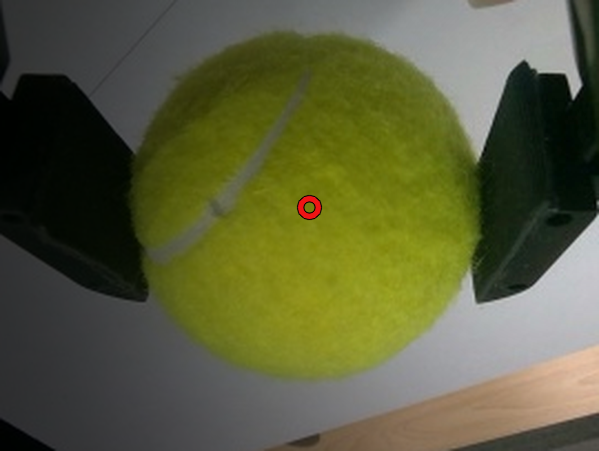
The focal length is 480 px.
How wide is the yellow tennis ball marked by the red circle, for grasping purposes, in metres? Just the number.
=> 0.067
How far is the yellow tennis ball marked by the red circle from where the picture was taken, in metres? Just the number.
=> 0.078
